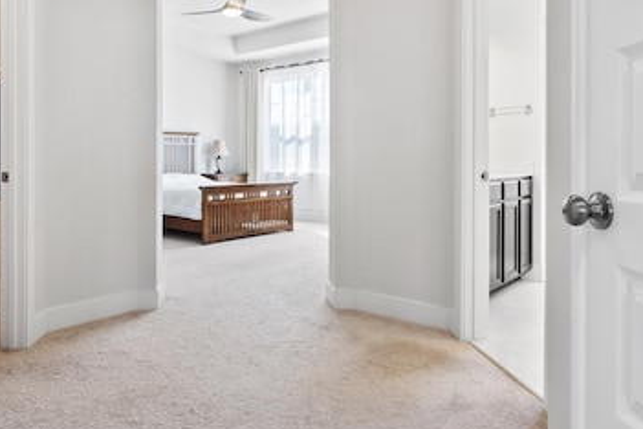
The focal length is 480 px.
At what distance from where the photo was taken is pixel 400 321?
299 centimetres

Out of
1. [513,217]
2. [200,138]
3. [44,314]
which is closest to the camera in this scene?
[44,314]

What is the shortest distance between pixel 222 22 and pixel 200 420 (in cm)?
583

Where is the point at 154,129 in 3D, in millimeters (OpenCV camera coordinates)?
(-1054, -538, 2844)

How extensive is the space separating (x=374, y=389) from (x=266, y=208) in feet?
13.8

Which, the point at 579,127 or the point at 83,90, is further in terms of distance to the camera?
the point at 83,90

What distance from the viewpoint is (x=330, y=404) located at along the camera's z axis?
2002mm

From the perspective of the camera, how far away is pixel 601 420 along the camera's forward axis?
86cm

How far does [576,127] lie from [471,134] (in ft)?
5.97

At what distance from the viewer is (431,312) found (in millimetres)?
2917

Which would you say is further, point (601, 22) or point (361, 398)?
point (361, 398)

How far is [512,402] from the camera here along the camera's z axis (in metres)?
2.13

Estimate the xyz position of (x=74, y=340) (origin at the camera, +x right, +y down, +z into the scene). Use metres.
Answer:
(-1.32, 0.66, 2.44)

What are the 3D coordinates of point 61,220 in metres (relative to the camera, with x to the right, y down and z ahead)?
(-1.46, 0.04, 2.51)

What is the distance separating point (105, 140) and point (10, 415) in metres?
1.52

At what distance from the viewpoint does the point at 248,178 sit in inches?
323

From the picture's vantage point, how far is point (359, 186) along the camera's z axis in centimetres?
307

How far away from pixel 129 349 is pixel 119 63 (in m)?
1.64

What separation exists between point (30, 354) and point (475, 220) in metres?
2.38

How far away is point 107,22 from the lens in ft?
8.48

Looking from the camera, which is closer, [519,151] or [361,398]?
[361,398]

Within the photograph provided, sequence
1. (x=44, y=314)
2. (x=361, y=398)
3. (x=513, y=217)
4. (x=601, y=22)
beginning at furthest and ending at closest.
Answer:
(x=513, y=217) → (x=44, y=314) → (x=361, y=398) → (x=601, y=22)

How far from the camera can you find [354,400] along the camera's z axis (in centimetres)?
205
